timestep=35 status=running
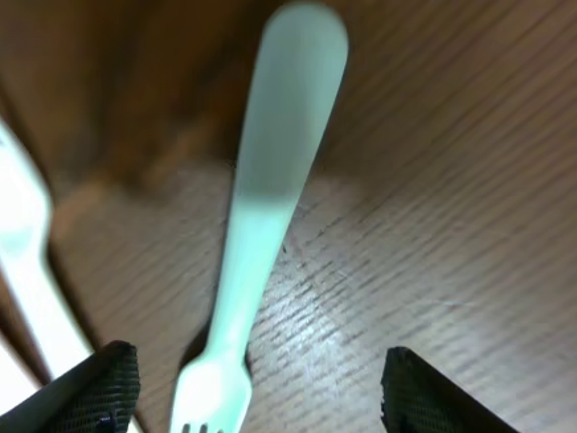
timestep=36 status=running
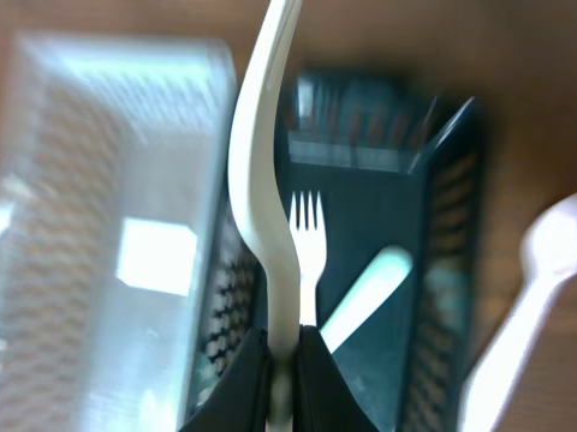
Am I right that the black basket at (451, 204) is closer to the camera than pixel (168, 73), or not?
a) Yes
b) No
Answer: b) No
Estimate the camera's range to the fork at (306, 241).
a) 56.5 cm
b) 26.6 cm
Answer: b) 26.6 cm
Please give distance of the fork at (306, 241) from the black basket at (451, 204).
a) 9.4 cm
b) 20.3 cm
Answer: a) 9.4 cm
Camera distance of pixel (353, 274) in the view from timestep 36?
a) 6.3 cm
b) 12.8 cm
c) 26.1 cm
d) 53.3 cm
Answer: c) 26.1 cm
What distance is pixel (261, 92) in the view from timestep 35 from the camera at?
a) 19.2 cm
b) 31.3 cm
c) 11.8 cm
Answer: c) 11.8 cm
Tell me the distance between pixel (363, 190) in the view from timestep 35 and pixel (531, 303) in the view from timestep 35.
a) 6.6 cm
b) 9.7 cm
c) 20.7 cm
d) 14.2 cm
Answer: a) 6.6 cm
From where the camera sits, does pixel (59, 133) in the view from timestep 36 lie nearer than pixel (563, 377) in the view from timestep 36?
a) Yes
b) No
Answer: b) No
